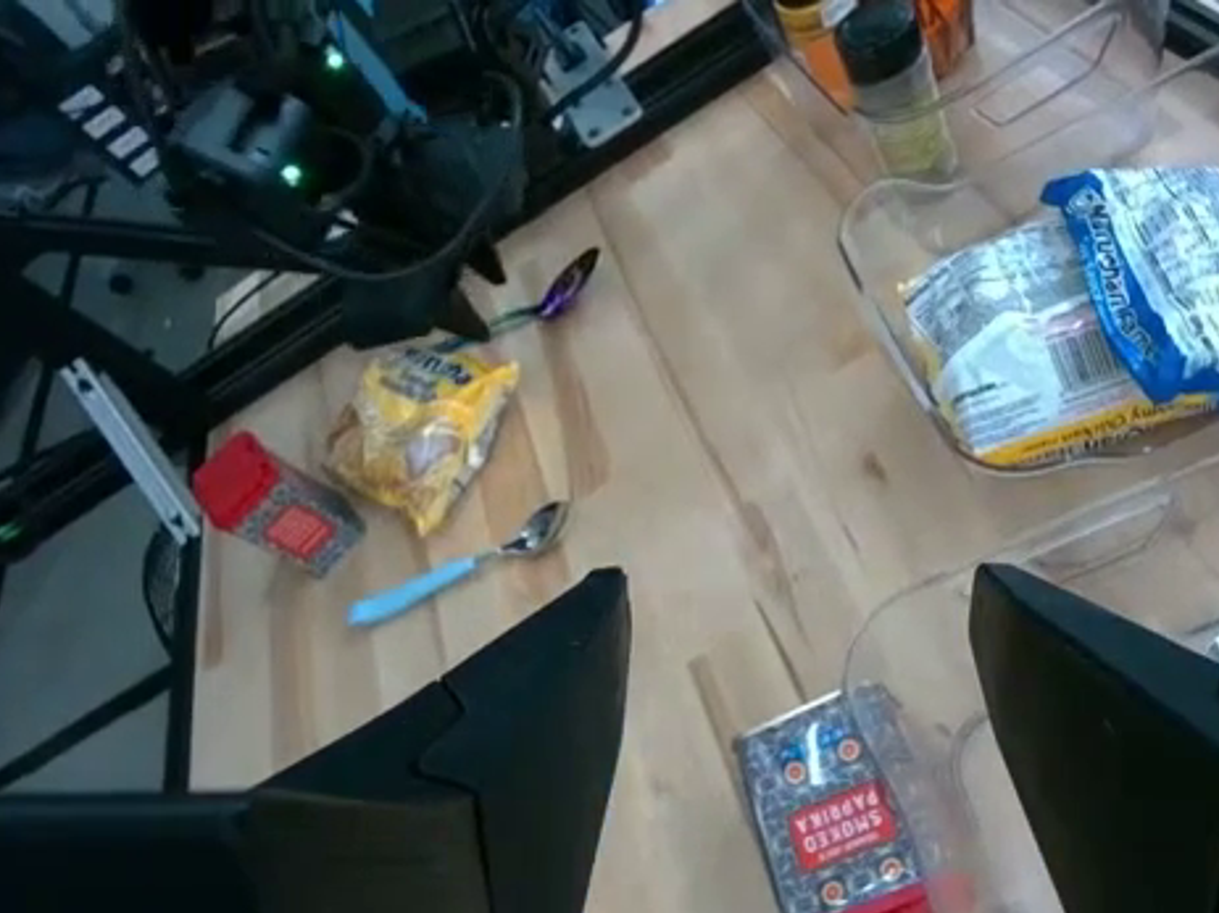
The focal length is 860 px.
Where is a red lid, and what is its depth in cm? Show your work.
Pixel: (235, 474)
Edge pixels: (205, 508), (265, 449)
Apparent span = √((265 − 205)² + (508 − 449)²) = 84 px
Real span ≈ 4.7 cm
Depth = focal length × real span ÷ apparent span = 860 × 4.7 ÷ 84 = 48.1 cm
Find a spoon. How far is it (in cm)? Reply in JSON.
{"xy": [383, 606], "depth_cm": 50.7}
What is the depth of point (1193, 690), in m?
0.07
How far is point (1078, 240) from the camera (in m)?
0.38
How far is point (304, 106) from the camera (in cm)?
41.2
